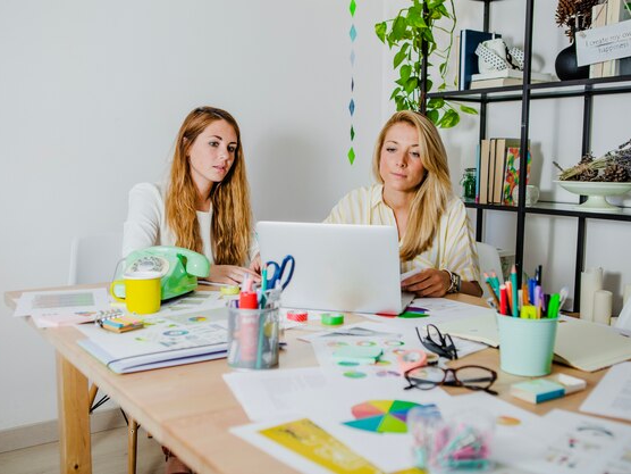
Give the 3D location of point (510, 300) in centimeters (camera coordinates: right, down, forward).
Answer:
(32, 11, 108)

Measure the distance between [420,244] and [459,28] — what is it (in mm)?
1548

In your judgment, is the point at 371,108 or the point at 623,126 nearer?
the point at 623,126

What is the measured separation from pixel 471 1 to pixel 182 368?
8.36ft

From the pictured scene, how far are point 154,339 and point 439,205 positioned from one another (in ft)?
3.72

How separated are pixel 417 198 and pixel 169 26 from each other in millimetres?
1290

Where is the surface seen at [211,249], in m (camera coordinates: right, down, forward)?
(-0.36, 0.04, 2.26)

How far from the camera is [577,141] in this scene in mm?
2648

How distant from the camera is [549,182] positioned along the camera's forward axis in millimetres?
2751

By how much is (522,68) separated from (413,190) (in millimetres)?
905

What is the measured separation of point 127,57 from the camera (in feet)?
8.31

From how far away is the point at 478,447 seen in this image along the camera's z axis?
2.43 feet

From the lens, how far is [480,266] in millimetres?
2250

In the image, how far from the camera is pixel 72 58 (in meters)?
2.41

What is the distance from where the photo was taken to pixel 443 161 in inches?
82.6

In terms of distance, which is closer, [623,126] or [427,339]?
[427,339]

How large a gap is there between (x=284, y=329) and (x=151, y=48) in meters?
1.68

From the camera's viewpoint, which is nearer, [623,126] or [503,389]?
[503,389]

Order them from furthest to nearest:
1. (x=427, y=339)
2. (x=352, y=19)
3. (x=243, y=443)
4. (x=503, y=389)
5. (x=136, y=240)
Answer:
(x=352, y=19) > (x=136, y=240) > (x=427, y=339) > (x=503, y=389) > (x=243, y=443)

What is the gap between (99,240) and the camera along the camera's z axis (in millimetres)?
2176

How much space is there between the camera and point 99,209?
8.32ft

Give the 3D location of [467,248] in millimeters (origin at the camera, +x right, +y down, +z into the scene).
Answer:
(467, 35, 2009)

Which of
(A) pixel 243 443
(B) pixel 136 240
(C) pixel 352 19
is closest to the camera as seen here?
(A) pixel 243 443
